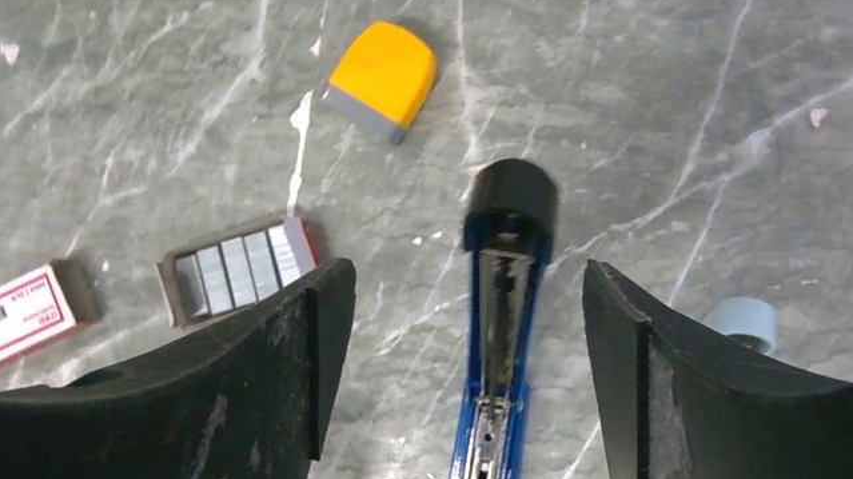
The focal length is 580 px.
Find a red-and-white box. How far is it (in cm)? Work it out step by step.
Pixel: (36, 307)
Edge pixels: (4, 285), (34, 349)
Apparent size = sqrt((34 - 4)^2 + (349 - 285)^2) = 71 px
Real size: about 3.8 cm
Distance = focal length * real size / apparent size = 580 * 3.8 / 71 = 31.0 cm
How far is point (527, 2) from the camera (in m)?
0.30
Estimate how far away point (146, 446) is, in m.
0.06
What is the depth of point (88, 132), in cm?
31.9
